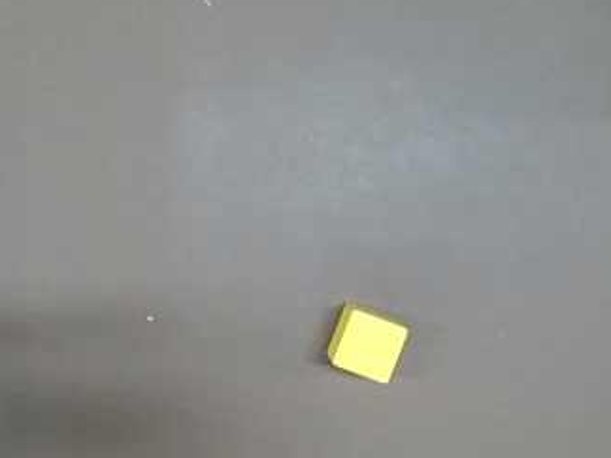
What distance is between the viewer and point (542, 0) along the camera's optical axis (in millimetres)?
652

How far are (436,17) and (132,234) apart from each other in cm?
31.8

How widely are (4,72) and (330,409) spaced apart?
0.410 meters

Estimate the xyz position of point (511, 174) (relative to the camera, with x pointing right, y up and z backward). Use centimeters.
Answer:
(17.7, 4.6, -65.4)

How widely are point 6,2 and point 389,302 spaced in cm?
41.8

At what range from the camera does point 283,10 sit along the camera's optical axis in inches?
25.02

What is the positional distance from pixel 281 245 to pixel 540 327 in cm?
24.0

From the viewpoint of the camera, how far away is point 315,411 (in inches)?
25.50

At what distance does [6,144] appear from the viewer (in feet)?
2.033

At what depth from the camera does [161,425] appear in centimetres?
63.7

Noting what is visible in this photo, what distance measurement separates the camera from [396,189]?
647 millimetres

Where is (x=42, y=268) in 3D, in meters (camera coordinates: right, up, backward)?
(-0.232, -0.035, -0.625)

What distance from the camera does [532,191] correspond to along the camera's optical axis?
65.6 centimetres

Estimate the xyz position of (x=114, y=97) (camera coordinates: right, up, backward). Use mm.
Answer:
(-165, 113, -626)

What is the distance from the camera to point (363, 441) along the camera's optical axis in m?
0.652

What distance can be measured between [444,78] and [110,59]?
285 millimetres

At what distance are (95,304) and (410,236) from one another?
28.3 cm

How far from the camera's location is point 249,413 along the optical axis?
2.110 feet
